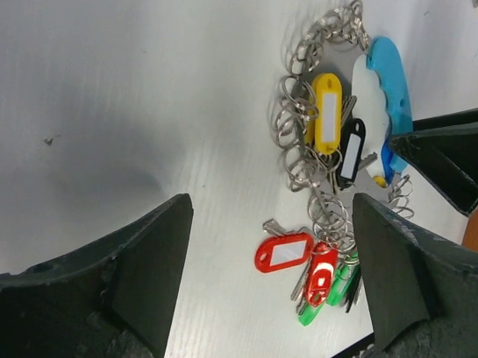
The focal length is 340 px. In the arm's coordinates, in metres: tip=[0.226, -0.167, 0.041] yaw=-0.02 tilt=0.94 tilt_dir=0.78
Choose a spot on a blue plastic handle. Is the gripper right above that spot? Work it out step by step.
Blue plastic handle: pixel (384, 59)
Where the gripper would land: (226, 182)
Offset right in the picture ≈ 0.133 m
Offset up in the picture ≈ 0.060 m
Picture right, in the arm's axes = (cos(yaw), sin(yaw)) = (cos(-0.02), sin(-0.02)) = (1.000, -0.020)
Picture up, in the arm's axes = (-sin(yaw), cos(yaw)) = (0.020, 1.000)
Move = offset right × picture right + offset up × picture up = 0.133 × (1.000, -0.020) + 0.060 × (0.020, 1.000) = (0.134, 0.057) m
Goal = tip + move = (0.226, -0.167) + (0.134, 0.057) = (0.360, -0.110) m
Distance to move = √(0.134² + 0.057²) = 0.146 m
Lined up (within 0.02 m)? 0.146 ≥ 0.02, so no
